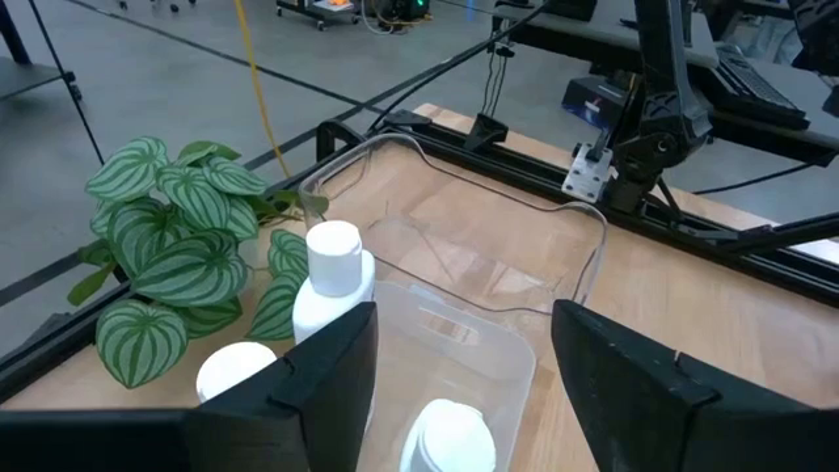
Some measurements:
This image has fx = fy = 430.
1. Relative to my fingertips, how far to the side is the white squeeze bottle located at (336, 289) (cm)?
Left 5.3 cm
2. If I wanted my jaws lined up with the white cap located at (333, 237), how far would I slide sideways (cm)?
Left 5.4 cm
3. Would the white cap located at (333, 237) remain out ahead of the end effector after it moves 4.2 cm forward?
Yes
4. What advance is still needed to bring the fingertips level with the white squeeze bottle located at (336, 289) (cm)?
Around 9.3 cm
